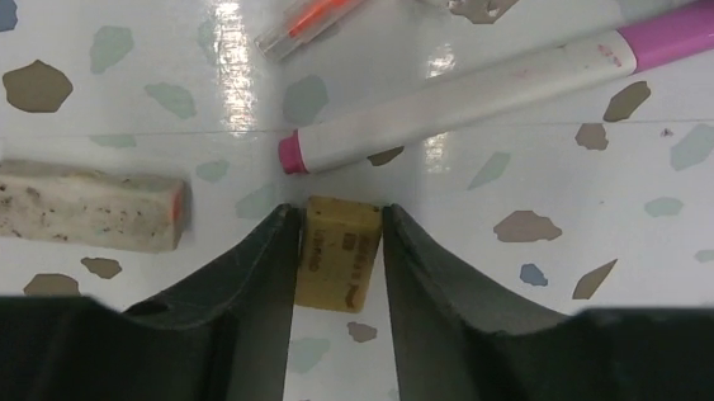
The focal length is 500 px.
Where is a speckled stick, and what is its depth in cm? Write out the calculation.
Pixel: (36, 201)
Edge pixels: (75, 243), (83, 169)
Apparent span = sqrt((83 - 75)^2 + (243 - 169)^2) = 74 px
Actual span ≈ 2.1 cm
Distance = focal length * actual span / apparent span = 500 * 2.1 / 74 = 14.2 cm
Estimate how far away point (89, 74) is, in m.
0.134
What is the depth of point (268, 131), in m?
0.140
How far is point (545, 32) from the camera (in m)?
0.128
